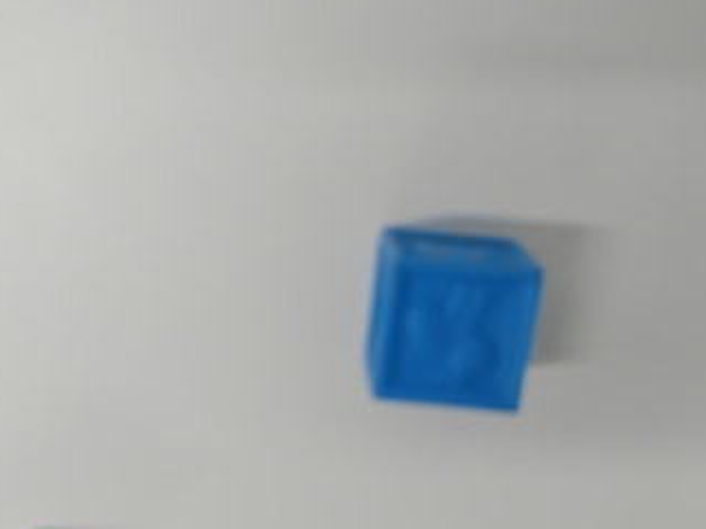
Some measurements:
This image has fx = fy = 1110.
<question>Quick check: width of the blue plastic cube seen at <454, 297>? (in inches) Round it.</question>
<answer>2 in</answer>
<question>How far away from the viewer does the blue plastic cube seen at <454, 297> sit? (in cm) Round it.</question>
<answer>39 cm</answer>
